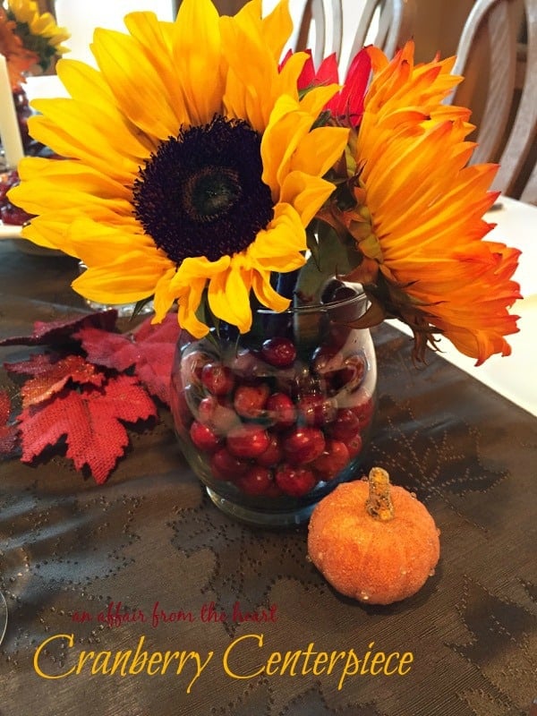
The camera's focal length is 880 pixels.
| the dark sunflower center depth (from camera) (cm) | 40.7 |
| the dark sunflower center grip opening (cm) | 6.9 |
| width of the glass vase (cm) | 11.4 |
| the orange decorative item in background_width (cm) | 6.7 |
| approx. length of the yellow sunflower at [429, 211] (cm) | 14.2 |
